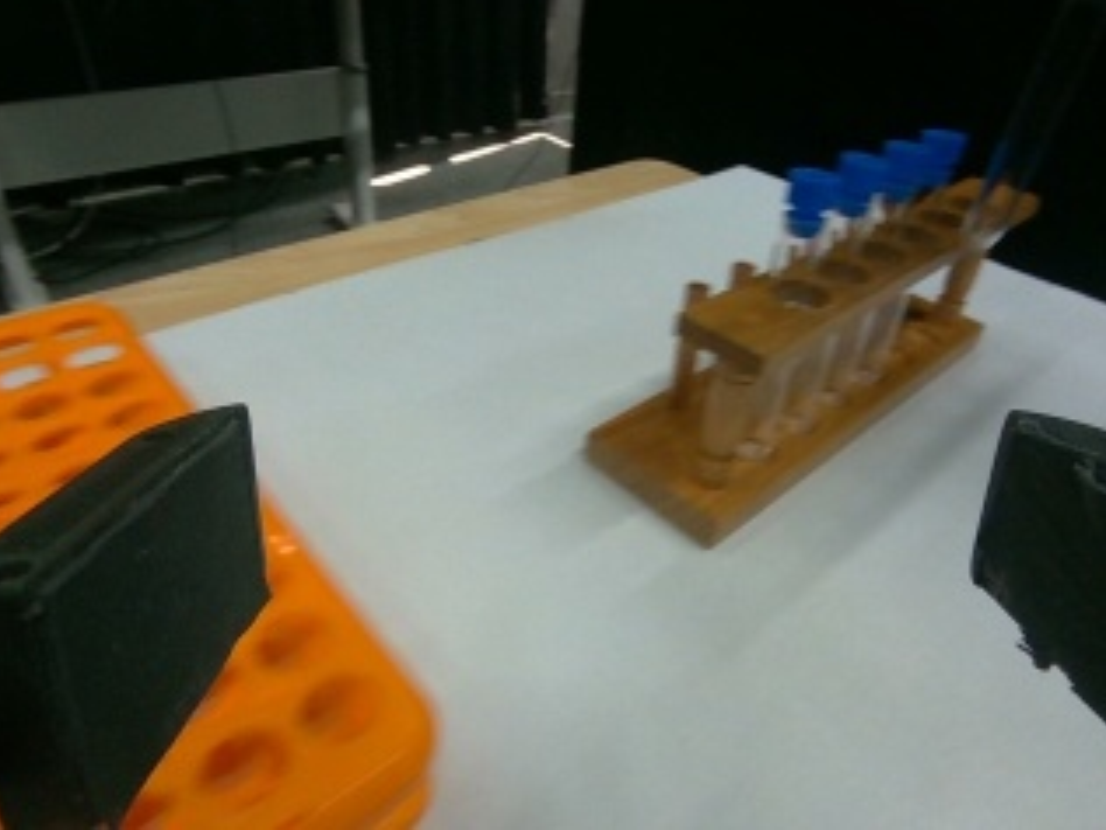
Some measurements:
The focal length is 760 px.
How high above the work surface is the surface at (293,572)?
48 millimeters

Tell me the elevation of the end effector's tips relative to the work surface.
140 millimeters

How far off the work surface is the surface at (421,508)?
0 millimeters

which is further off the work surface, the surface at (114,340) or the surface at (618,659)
The surface at (114,340)

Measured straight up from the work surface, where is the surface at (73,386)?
48 millimeters

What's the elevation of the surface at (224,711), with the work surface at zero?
48 millimeters

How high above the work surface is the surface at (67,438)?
48 millimeters

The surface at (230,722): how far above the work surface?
48 millimeters

